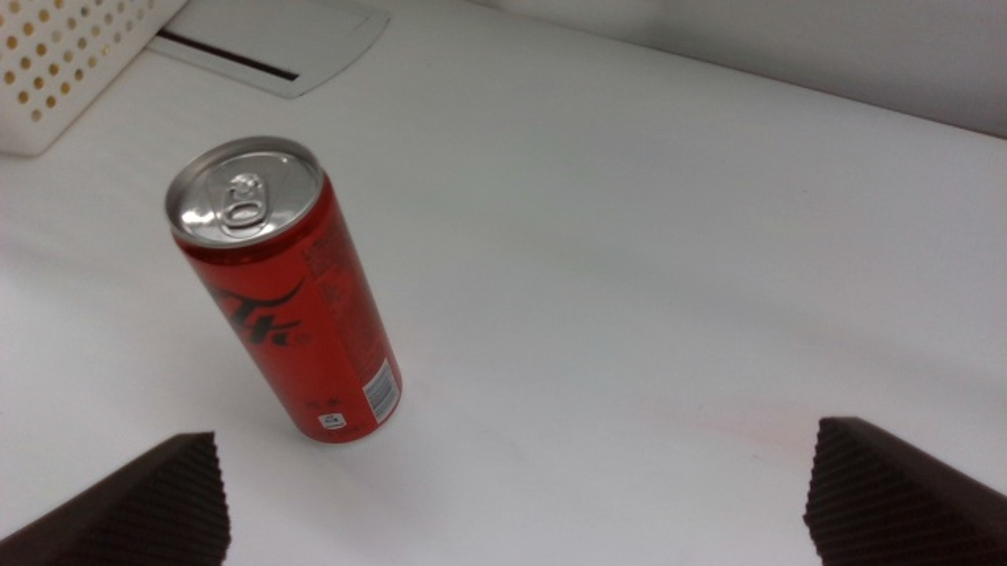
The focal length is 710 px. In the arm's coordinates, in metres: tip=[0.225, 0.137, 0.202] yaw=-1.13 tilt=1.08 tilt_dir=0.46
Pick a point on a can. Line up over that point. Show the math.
Can: at (260, 233)
Going straight down, the gripper lands: below the picture
Error right in the picture ≈ -0.085 m
Error up in the picture ≈ 0.110 m
Picture right, in the arm's axes = (cos(yaw), sin(yaw)) = (cos(-1.13), sin(-1.13)) = (0.427, -0.904)
Picture up, in the arm's axes = (-sin(yaw), cos(yaw)) = (0.904, 0.427)
Move = error right × picture right + error up × picture up = -0.085 × (0.427, -0.904) + 0.110 × (0.904, 0.427) = (0.063, 0.124) m
New position = tip + move = (0.225, 0.137) + (0.063, 0.124) = (0.288, 0.261) m
Length of the move = √(0.063² + 0.124²) = 0.139 m
Lined up before the move (within 0.02 m)? 0.139 ≥ 0.02, so no
